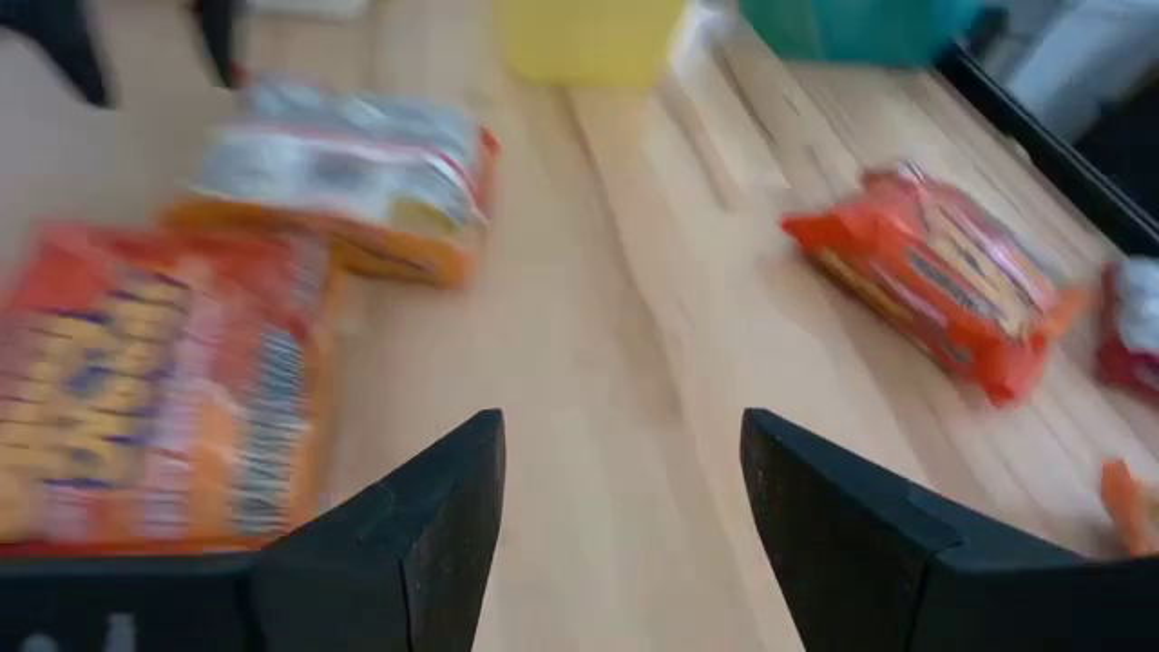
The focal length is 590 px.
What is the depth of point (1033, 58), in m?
2.16
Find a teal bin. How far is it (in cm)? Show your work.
Position in the image: (888, 33)
Edge pixels: (759, 33), (960, 33)
Size in the image = 960 - 759 = 201 px
True size ≈ 18.1 cm
Depth = focal length · true size / size in the image = 590 · 18.1 / 201 = 53.1 cm
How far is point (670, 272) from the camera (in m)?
0.32
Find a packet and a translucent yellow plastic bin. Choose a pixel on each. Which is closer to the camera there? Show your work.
Packet: pixel (908, 243), depth ≈ 30.9 cm
Translucent yellow plastic bin: pixel (576, 42), depth ≈ 38.9 cm
Comparison: 30.9 < 38.9
Closer: packet
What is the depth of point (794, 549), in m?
0.09
